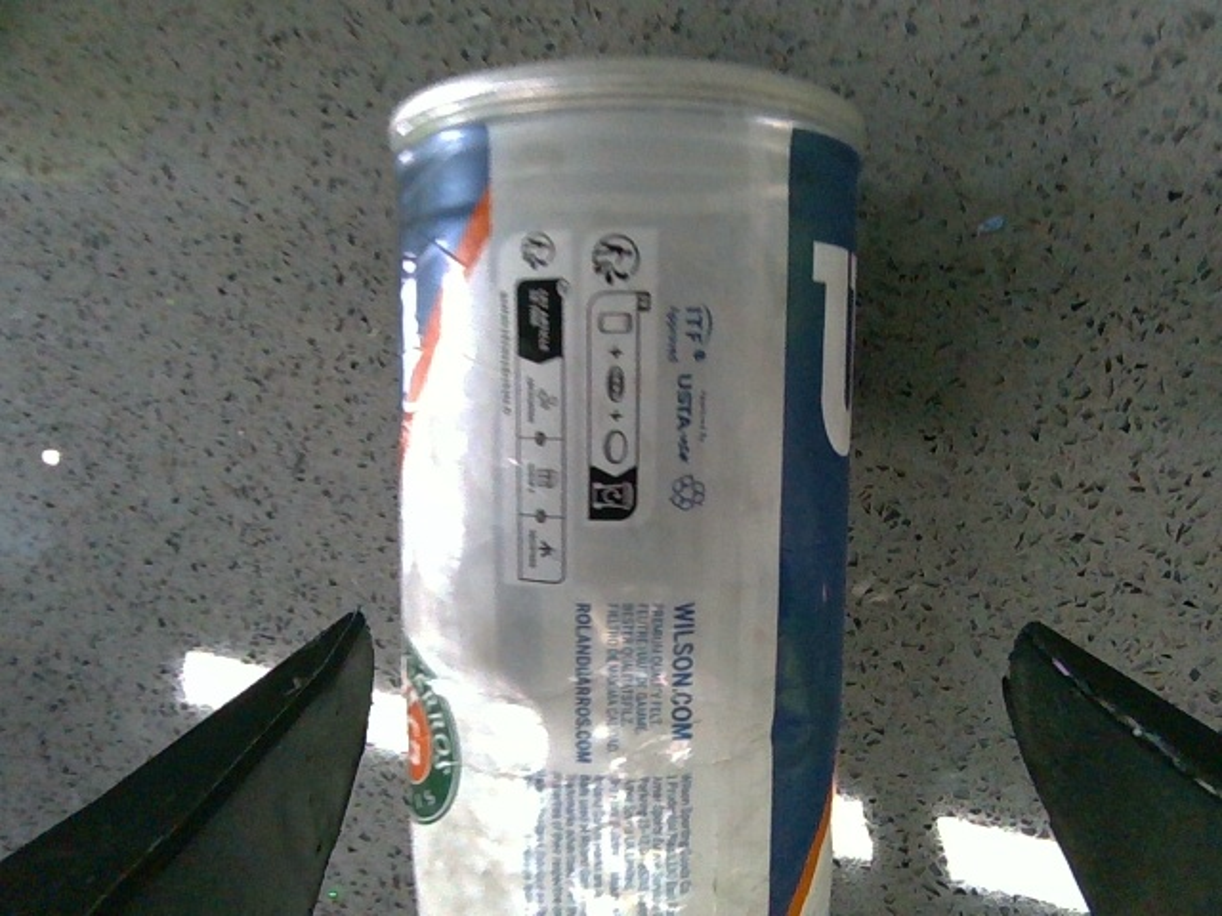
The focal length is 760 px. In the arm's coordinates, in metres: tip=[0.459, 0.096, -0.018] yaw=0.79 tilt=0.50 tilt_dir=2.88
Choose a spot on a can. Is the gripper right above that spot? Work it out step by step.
Can: pixel (631, 266)
Spot straight below the gripper: (671, 637)
Gap right in the image: about -0.005 m
Gap up in the image: about 0.048 m
Image right, in the arm's axes = (cos(yaw), sin(yaw)) = (cos(0.79), sin(0.79)) = (0.704, 0.710)
Image up, in the arm's axes = (-sin(yaw), cos(yaw)) = (-0.710, 0.704)
Move = gap right * image right + gap up * image up = -0.005 * (0.704, 0.710) + 0.048 * (-0.710, 0.704) = (-0.038, 0.030) m
New position = tip + move = (0.459, 0.096) + (-0.038, 0.030) = (0.421, 0.126) m
Distance to move = sqrt((-0.038)^2 + 0.030^2) = 0.048 m
Lined up (within 0.02 m)? 0.048 >= 0.02, so no
